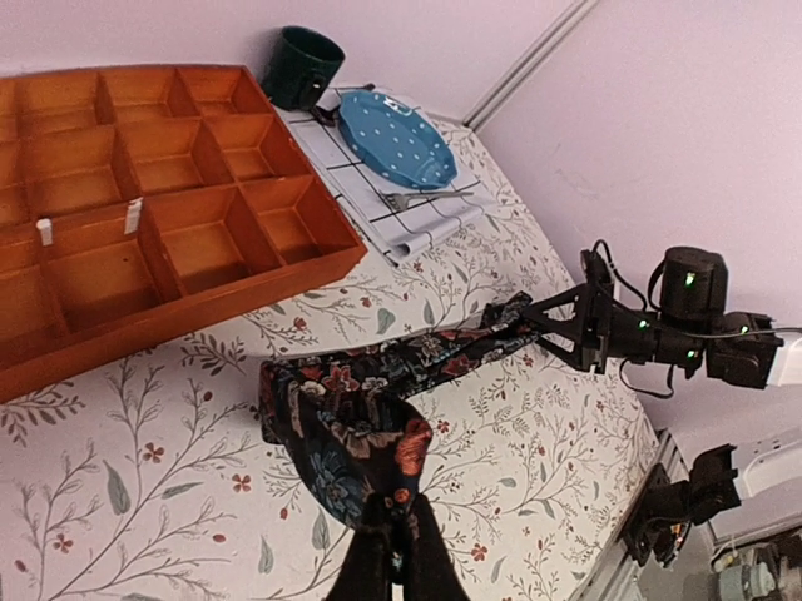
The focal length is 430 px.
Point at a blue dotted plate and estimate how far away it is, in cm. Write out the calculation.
Location: (382, 130)
Endpoints: (340, 105), (453, 180)
Apparent span = √((453 − 340)² + (180 − 105)²) = 136 px
Real span ≈ 18.9 cm
Distance from the camera = focal length × real span / apparent span = 430 × 18.9 / 136 = 59.8 cm
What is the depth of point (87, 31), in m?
0.319
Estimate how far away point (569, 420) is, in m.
0.499
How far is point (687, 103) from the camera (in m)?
0.558
